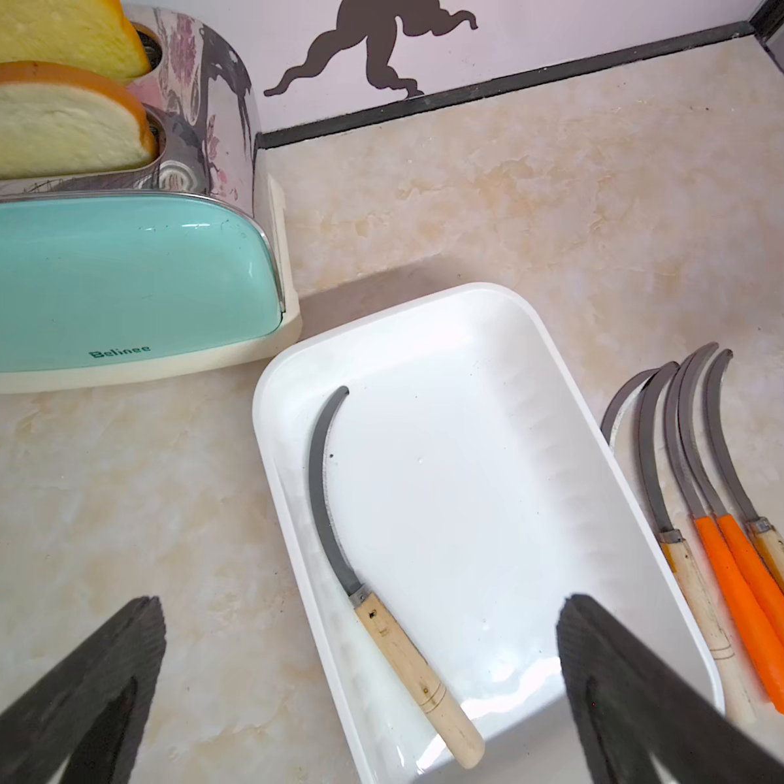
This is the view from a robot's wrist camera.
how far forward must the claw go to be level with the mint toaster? Roughly 18.3 centimeters.
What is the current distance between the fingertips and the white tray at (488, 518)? 31.7 centimeters, roughly.
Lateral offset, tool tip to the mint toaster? 16.2 centimeters left, more or less.
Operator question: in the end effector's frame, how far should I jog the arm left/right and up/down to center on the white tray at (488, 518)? Move 11.6 centimeters right and 18.9 centimeters down.
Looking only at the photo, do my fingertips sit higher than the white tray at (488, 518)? No.
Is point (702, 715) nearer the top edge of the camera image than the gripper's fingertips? No.
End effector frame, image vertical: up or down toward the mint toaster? Needs to go up.
